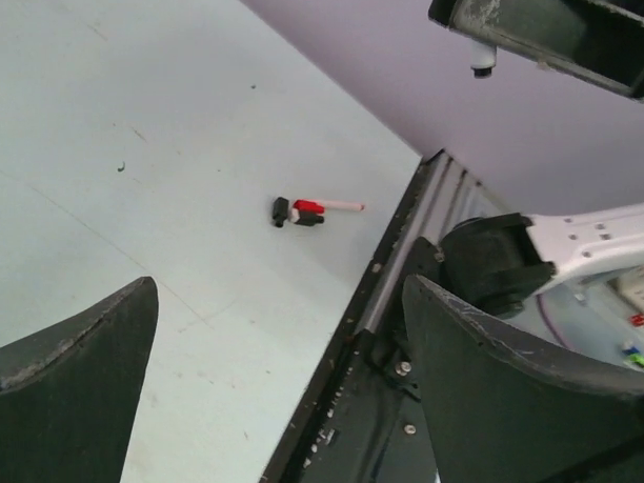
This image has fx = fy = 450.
How far back from the lens is the small black cap @ <280, 204>? (Unit: metres) Round it. Just the number.
0.47
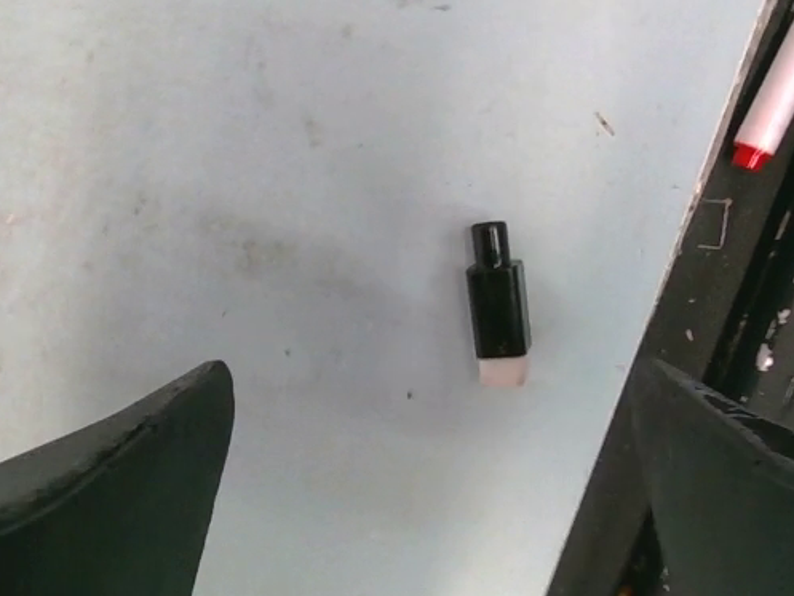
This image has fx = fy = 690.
How far back from the lens is the red cap? (Unit: metres) Round it. Just the number.
0.16
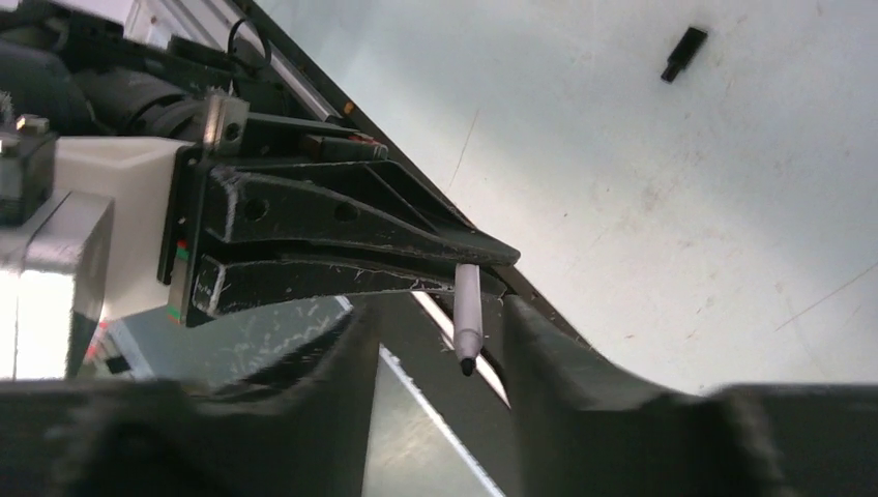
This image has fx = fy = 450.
How far back from the lens is the pen? (Unit: metres) Round it. Just the number.
0.17
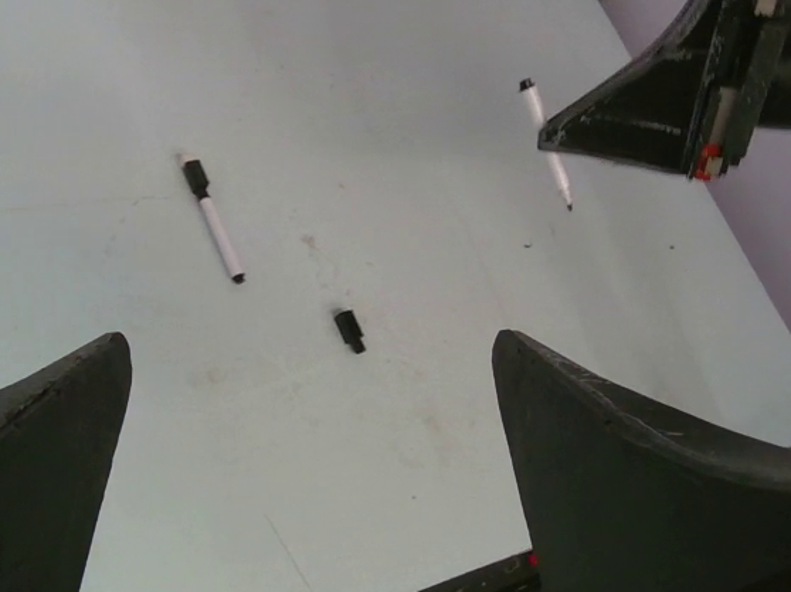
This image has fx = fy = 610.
How far back from the lens is the white pen @ <199, 180>? (Unit: metres) Round it. Just the number.
0.47
